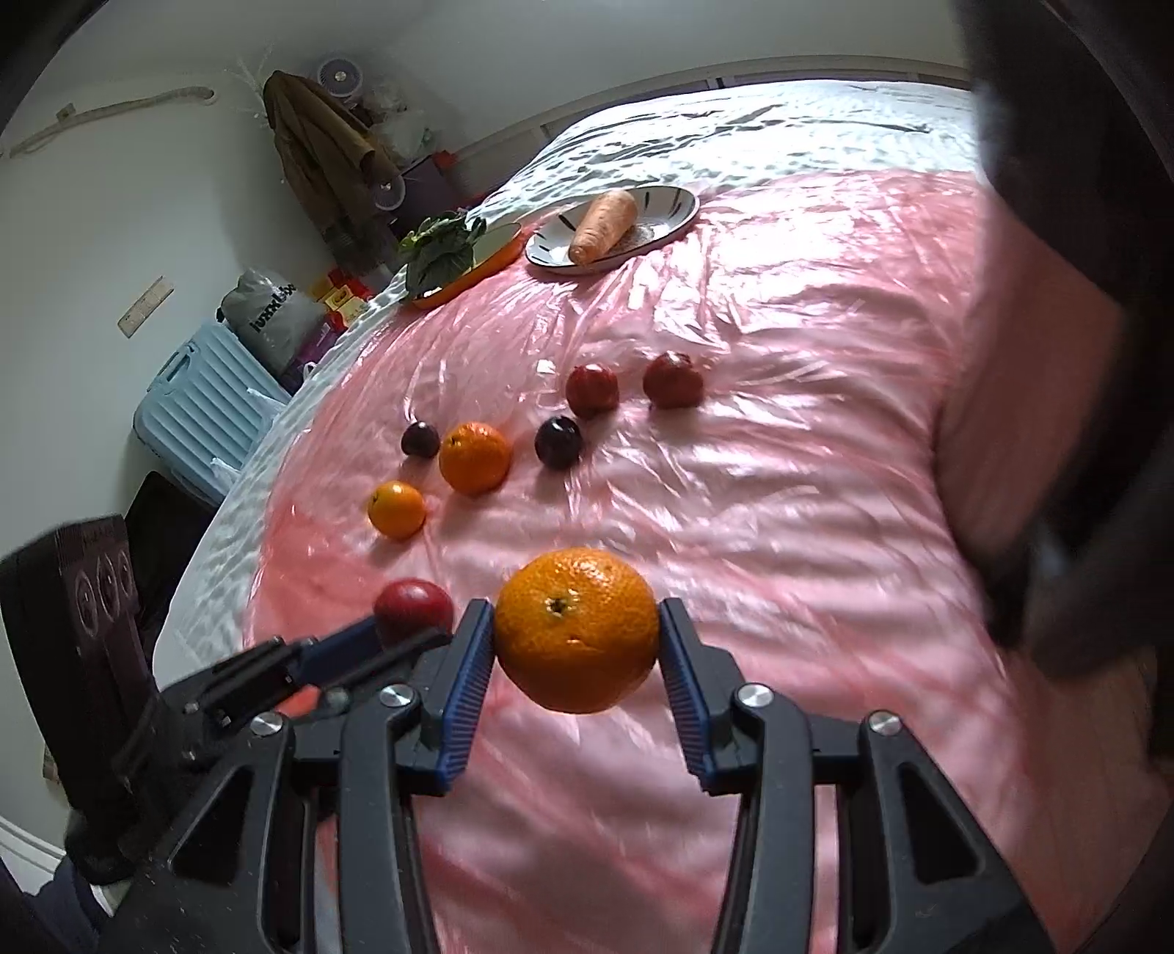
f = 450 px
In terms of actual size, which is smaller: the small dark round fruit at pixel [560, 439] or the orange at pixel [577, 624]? the small dark round fruit
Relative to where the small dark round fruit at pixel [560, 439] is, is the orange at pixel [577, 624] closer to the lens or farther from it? closer
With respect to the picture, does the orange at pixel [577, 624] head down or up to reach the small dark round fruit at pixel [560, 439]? up
